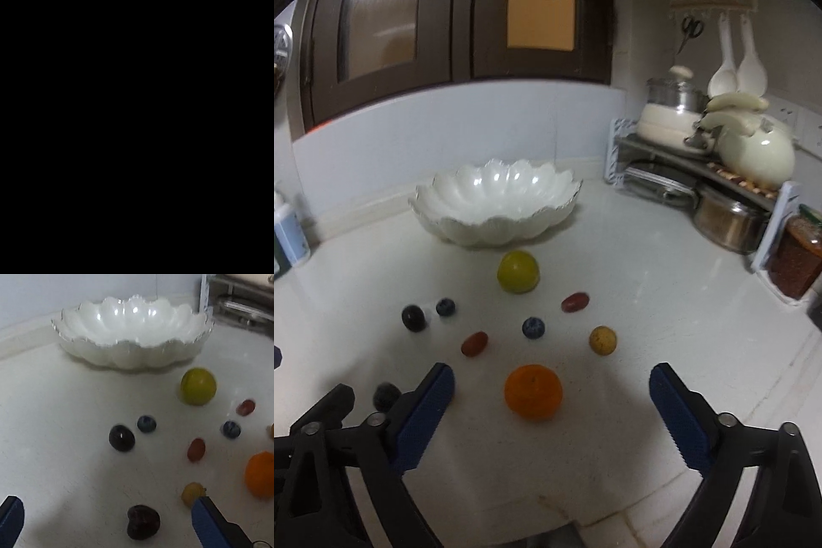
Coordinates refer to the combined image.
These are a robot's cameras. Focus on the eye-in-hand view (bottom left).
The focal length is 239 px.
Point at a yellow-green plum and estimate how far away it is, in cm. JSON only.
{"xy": [198, 387], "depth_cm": 27.6}
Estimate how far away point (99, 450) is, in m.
0.258
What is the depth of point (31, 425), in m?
0.296
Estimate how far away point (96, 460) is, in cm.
25.0
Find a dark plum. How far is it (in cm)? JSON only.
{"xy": [121, 437], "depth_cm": 24.3}
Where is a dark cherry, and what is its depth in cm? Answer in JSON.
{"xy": [143, 522], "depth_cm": 17.5}
